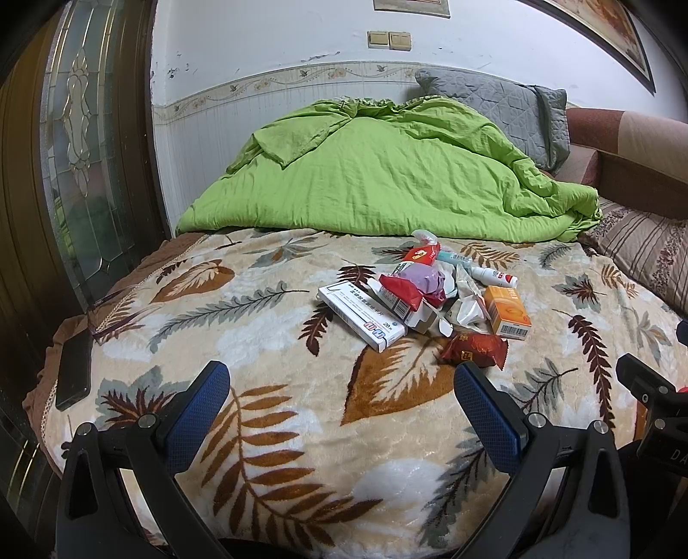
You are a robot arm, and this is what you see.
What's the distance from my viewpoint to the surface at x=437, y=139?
Roughly 28.4 inches.
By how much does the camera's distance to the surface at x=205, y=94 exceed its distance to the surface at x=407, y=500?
Roughly 25.7 inches.
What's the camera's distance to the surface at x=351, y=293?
Roughly 13.3 inches.
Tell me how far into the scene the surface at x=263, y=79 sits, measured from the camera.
Roughly 30.8 inches.
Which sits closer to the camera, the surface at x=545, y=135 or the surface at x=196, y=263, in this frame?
The surface at x=196, y=263.
